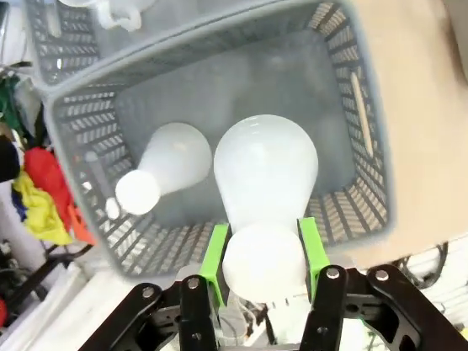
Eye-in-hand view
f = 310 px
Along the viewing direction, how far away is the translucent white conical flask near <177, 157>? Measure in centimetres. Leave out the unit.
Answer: 31.9
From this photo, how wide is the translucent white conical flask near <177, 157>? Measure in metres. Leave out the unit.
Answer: 0.058
